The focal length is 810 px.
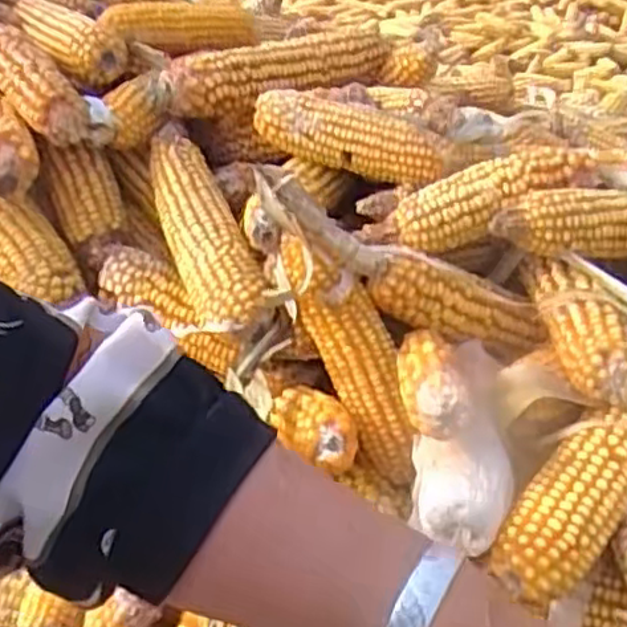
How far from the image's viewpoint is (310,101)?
56.3 cm

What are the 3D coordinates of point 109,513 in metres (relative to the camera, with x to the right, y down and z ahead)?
(-0.069, 0.067, 0.284)

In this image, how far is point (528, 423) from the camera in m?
0.466

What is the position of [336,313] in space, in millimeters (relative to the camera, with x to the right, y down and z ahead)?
(14, -1, 494)

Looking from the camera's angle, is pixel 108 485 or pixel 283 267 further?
pixel 283 267

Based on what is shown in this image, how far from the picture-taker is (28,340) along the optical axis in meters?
0.299

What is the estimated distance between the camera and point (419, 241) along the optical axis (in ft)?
1.699

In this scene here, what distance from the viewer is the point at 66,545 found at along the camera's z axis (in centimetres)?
29.1

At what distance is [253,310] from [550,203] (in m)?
0.199

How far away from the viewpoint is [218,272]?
1.737ft

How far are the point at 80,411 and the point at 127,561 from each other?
5.6cm

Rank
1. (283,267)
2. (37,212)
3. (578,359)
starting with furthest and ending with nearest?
(37,212), (283,267), (578,359)

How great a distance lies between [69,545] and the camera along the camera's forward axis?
29.1 centimetres

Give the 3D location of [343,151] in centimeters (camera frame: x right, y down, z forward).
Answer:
(2.2, -11.4, 56.3)

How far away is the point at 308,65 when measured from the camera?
636 millimetres

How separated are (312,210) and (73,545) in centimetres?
24.0

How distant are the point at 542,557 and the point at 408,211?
0.222 meters

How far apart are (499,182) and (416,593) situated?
315 millimetres

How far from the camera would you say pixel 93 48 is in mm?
591

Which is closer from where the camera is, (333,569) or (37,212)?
(333,569)

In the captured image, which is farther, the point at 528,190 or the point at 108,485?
the point at 528,190

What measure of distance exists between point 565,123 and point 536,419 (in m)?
0.439

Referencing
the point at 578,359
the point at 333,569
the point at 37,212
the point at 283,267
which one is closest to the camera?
the point at 333,569
